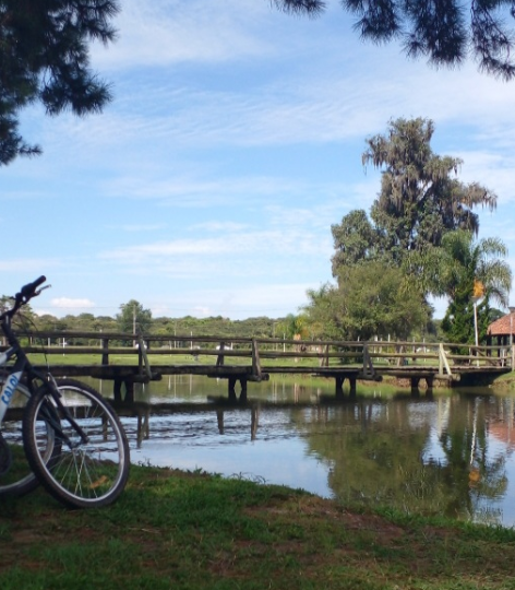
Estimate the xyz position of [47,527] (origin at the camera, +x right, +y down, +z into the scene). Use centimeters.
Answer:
(-101, 111, 376)

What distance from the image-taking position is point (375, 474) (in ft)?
30.6

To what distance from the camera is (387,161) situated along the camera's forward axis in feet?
169

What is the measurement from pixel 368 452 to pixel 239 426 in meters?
4.21

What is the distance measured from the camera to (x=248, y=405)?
20.0 metres

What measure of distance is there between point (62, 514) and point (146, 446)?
749 cm

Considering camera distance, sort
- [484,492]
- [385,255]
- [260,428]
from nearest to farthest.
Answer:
[484,492]
[260,428]
[385,255]

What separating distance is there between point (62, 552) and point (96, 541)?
29 cm

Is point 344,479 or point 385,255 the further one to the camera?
point 385,255

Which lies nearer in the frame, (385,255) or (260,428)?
(260,428)

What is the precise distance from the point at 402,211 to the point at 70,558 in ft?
163

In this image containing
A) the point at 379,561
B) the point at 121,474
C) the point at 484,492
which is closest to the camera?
the point at 379,561

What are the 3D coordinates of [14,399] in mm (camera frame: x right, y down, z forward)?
(-1281, 551, 4156)

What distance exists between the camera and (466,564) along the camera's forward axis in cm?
382

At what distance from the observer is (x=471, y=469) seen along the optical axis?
9.99 metres

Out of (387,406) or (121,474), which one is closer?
(121,474)

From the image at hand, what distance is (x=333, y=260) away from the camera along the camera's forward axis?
54.2m

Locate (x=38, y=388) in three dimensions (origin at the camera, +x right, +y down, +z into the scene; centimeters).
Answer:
(-116, 49, 417)

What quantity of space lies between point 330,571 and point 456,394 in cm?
2284

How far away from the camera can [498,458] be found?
11.1 m

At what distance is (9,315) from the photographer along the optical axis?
13.8ft

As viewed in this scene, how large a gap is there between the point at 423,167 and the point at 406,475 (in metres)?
43.5

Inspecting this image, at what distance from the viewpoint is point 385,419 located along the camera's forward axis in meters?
17.0
